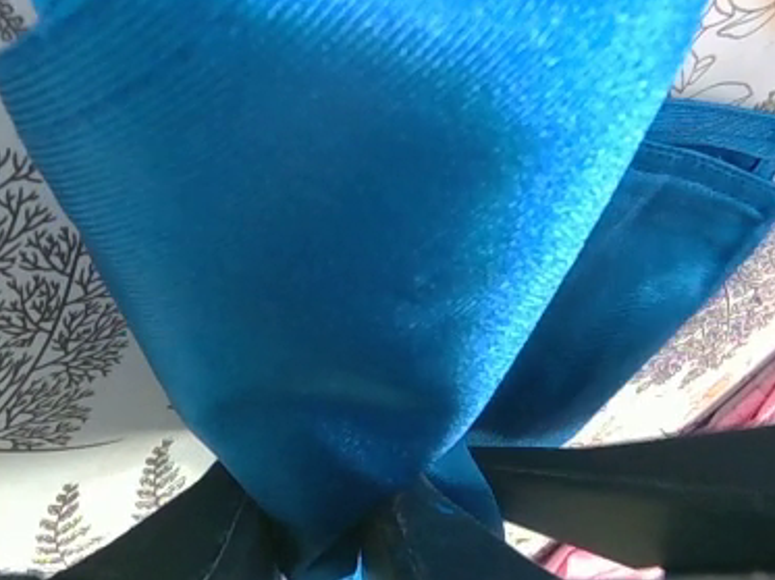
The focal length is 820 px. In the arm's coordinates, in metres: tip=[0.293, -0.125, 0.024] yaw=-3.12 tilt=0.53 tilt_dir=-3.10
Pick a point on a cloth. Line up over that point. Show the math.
Cloth: at (331, 92)
Where the gripper would land: (292, 397)
Error right in the image: about -0.004 m
Error up in the image: about 0.079 m
Image right, in the arm's axes = (cos(yaw), sin(yaw)) = (cos(-3.12), sin(-3.12)) = (-1.000, -0.022)
Image up, in the arm's axes = (-sin(yaw), cos(yaw)) = (0.022, -1.000)
Move = error right * image right + error up * image up = -0.004 * (-1.000, -0.022) + 0.079 * (0.022, -1.000) = (0.006, -0.079) m
New position = tip + move = (0.293, -0.125) + (0.006, -0.079) = (0.299, -0.204) m
Distance to move = sqrt(0.006^2 + (-0.079)^2) = 0.079 m
Already lined up (within 0.02 m)? 0.079 >= 0.02, so no
